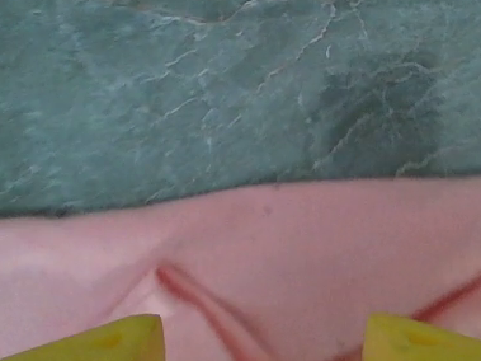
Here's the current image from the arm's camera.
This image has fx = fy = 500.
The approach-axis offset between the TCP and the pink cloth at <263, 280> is 37 mm.
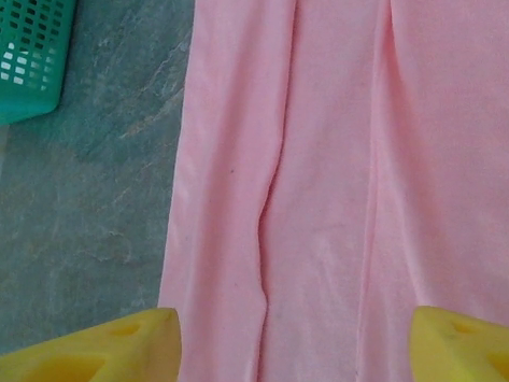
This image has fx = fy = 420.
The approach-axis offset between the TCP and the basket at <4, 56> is 344 mm.
